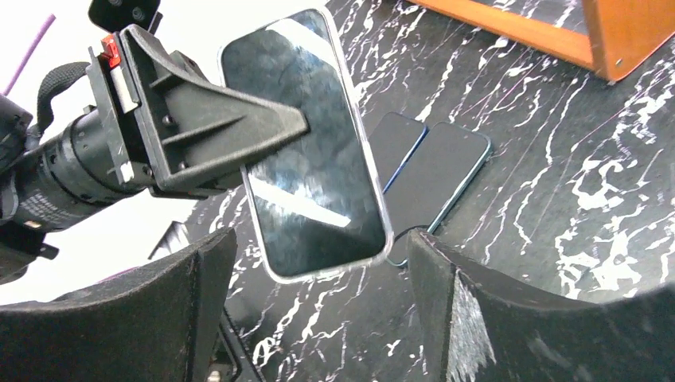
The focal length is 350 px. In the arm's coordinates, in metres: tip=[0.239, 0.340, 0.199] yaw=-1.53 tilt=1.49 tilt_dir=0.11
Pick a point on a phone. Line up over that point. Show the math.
Phone: pixel (321, 224)
Spot straight below the gripper: (374, 264)
Gap right in the image ~ -0.019 m
Gap up in the image ~ 0.022 m
Image right, in the arm's axes = (cos(yaw), sin(yaw)) = (cos(-1.53), sin(-1.53)) = (0.041, -0.999)
Image up, in the arm's axes = (-sin(yaw), cos(yaw)) = (0.999, 0.041)
Move = gap right * image right + gap up * image up = -0.019 * (0.041, -0.999) + 0.022 * (0.999, 0.041) = (0.021, 0.020) m
Target = tip + move = (0.239, 0.340) + (0.021, 0.020) = (0.260, 0.360) m
Length of the move = sqrt(0.021**2 + 0.020**2) = 0.029 m
Lined up before the move (within 0.02 m)? 0.029 >= 0.02, so no
